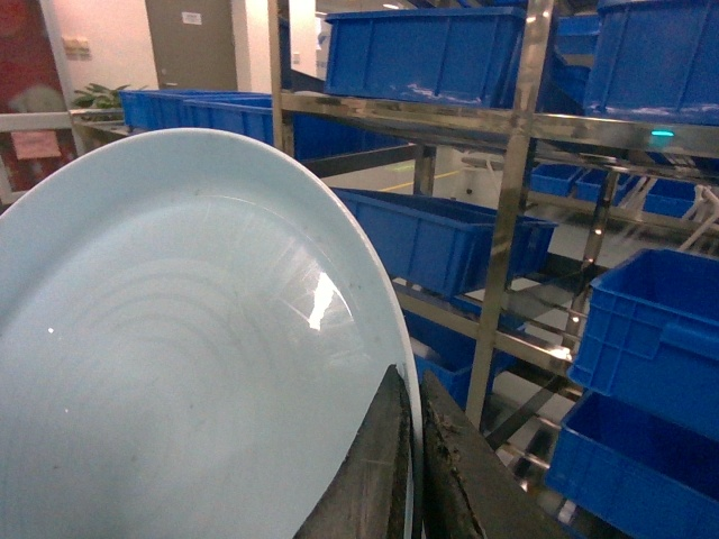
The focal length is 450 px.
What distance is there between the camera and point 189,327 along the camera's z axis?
133 mm

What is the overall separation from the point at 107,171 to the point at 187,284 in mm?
43

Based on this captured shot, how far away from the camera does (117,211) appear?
146 mm

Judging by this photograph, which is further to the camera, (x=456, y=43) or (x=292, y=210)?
(x=456, y=43)

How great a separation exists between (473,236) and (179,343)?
0.909 metres

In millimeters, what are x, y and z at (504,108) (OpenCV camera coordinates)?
(273, -337, 883)

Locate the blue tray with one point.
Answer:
(452, 357)

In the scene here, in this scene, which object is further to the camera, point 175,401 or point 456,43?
point 456,43

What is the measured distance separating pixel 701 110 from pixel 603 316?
33.1 cm

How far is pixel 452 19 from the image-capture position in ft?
2.901

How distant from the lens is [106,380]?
0.137 meters

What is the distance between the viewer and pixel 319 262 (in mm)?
118

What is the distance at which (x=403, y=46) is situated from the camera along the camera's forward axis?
0.962 m

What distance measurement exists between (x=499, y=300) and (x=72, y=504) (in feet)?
2.740

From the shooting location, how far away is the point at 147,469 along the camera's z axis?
0.125m

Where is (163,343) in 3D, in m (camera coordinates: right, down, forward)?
(-0.061, 0.019, 0.136)

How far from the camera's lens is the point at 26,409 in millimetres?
137
